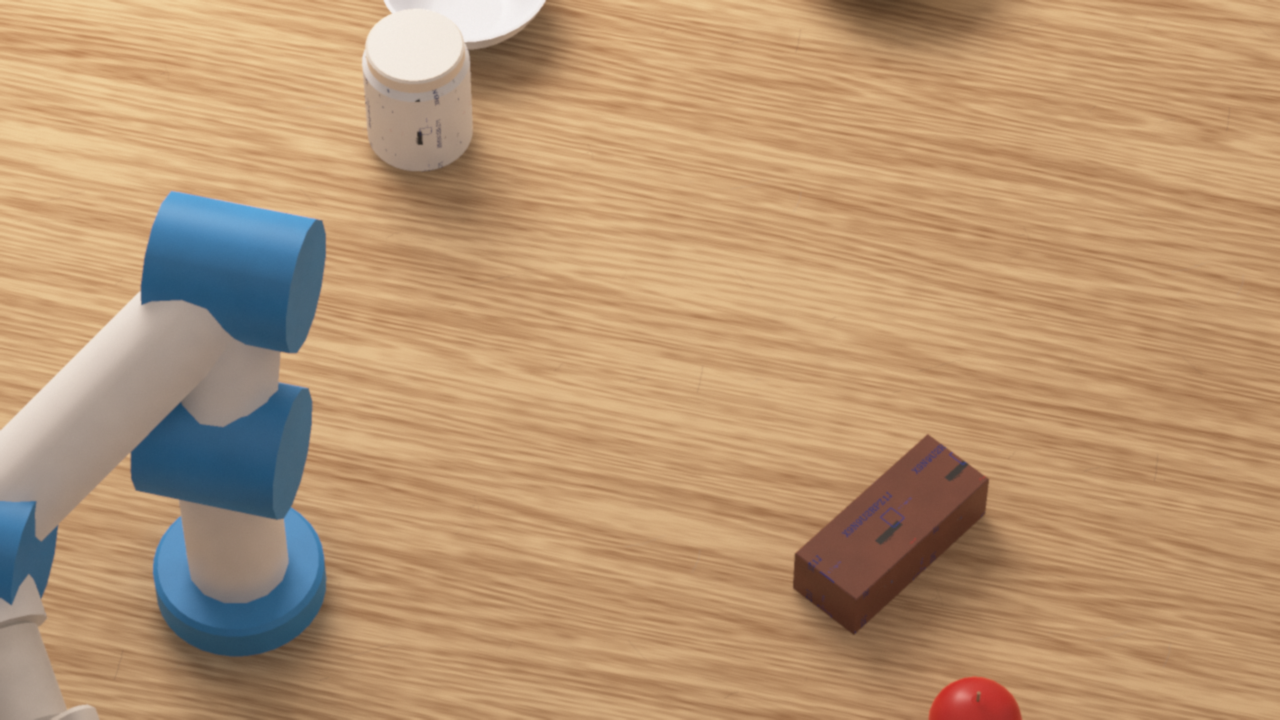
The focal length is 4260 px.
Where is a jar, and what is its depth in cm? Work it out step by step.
Position in the image: (417, 90)
Opposite edges: (364, 92), (470, 87)
Span in pixels = √((470 - 364)² + (92 - 87)²) = 106 px
Real span ≈ 8.5 cm
Distance = focal length × real span / span in pixels = 4260 × 8.5 / 106 = 341.6 cm
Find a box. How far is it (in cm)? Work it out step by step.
Position in the image: (890, 534)
Opposite edges: (814, 603), (966, 463)
Span in pixels = √((966 - 814)² + (603 - 463)²) = 207 px
Real span ≈ 16.0 cm
Distance = focal length × real span / span in pixels = 4260 × 16.0 / 207 = 329.3 cm
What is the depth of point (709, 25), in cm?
355.5
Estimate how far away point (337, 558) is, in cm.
323.2
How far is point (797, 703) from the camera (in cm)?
315.4
